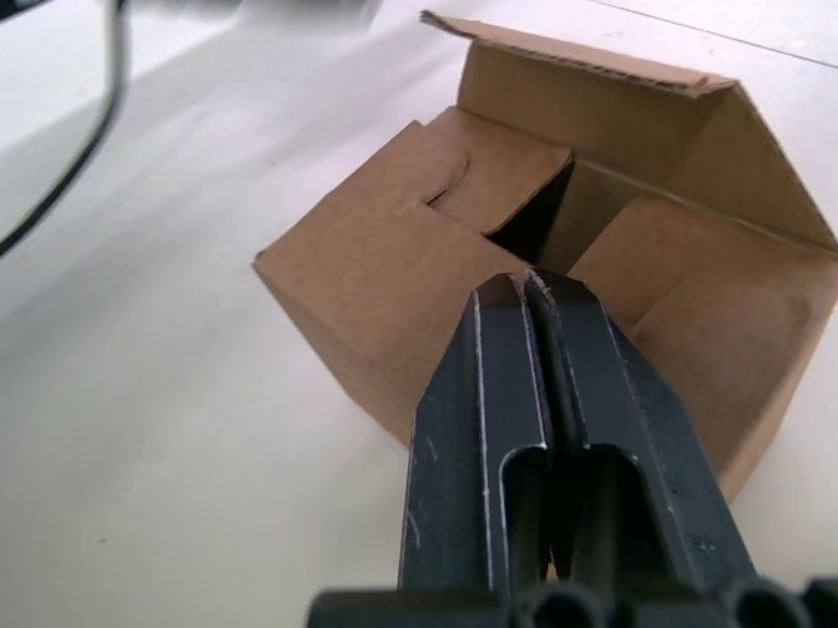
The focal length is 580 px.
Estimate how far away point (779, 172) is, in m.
0.100
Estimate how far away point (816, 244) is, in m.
0.104
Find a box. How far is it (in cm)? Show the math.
Position in the image: (631, 176)
Edges: (318, 205), (826, 318)
Span in pixels = sqrt((826 - 318)^2 + (318 - 205)^2) = 520 px
True span: about 10.4 cm
Depth = focal length * true span / span in pixels = 580 * 10.4 / 520 = 11.6 cm
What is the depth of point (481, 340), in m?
0.071
